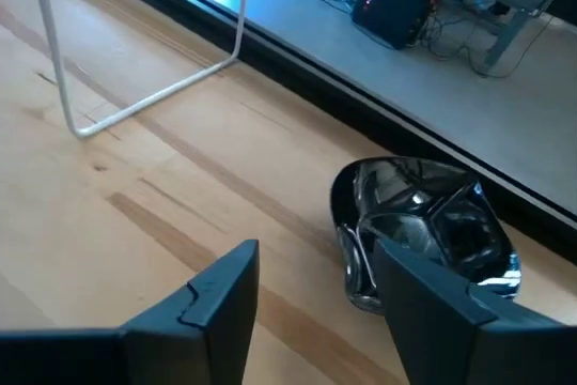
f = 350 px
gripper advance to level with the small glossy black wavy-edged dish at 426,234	5.1 centimeters
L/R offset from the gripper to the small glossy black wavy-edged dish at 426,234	5.6 centimeters right
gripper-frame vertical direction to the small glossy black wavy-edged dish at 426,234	down
